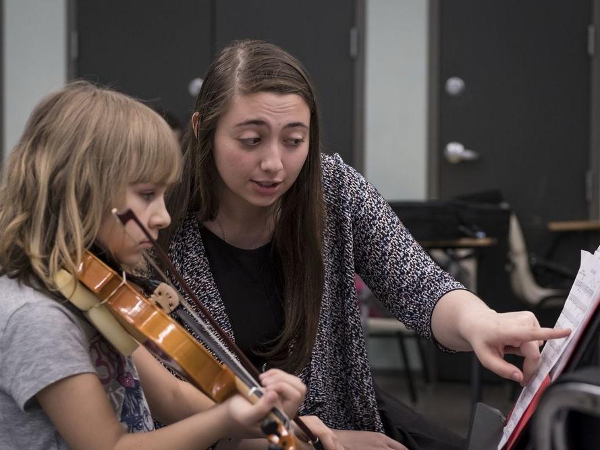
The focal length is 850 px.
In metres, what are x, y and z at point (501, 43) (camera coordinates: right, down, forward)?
(1.05, -0.94, 4.44)

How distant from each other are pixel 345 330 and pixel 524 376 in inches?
21.4

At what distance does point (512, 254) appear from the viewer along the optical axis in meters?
4.14

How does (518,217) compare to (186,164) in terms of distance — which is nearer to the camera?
(186,164)

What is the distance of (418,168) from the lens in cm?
456

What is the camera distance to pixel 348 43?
15.0 feet

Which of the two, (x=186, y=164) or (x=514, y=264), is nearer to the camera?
(x=186, y=164)

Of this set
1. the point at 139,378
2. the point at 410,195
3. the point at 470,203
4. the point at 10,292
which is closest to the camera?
the point at 10,292

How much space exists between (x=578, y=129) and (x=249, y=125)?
3.43 metres

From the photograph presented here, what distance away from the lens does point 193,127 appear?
1480mm

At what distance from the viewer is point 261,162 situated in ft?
4.42

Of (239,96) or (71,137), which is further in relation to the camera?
(239,96)

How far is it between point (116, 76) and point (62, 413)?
13.1ft

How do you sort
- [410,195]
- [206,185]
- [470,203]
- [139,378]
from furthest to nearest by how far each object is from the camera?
1. [410,195]
2. [470,203]
3. [206,185]
4. [139,378]

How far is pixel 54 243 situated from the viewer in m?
1.05

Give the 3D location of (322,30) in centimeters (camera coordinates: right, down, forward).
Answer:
(12, -105, 458)

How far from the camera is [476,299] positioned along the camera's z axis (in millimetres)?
1328

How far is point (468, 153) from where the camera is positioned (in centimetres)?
445

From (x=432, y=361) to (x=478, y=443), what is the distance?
350 cm

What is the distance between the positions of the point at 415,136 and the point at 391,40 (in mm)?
533

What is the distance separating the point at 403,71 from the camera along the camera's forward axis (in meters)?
4.54

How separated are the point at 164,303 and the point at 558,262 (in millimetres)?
3666

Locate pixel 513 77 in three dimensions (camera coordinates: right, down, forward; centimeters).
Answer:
(111, -77, 443)
